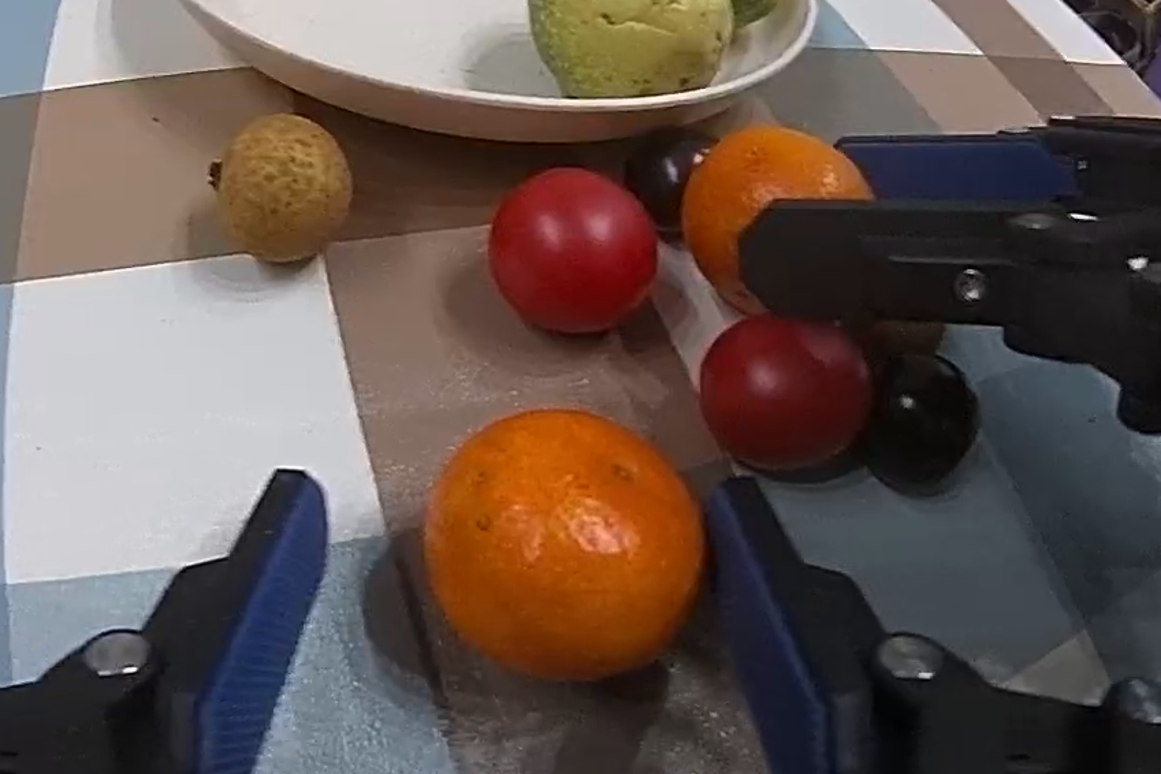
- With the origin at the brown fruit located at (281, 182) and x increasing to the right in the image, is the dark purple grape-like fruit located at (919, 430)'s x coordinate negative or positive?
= positive
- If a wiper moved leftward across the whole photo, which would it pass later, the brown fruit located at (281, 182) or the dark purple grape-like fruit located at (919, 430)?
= the brown fruit
